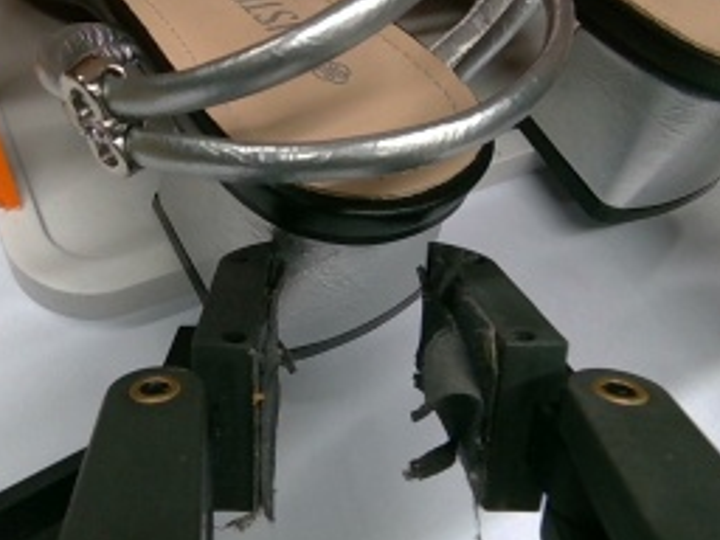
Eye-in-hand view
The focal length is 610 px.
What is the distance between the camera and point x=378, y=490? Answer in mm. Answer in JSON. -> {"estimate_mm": 137}
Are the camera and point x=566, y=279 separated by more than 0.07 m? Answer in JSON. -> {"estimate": true}
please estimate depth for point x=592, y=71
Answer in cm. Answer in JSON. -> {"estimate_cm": 16.2}
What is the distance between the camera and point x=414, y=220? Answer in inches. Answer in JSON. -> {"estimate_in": 3.3}
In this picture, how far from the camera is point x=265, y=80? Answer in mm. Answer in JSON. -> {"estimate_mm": 70}
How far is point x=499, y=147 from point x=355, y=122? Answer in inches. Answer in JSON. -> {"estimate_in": 4.3}
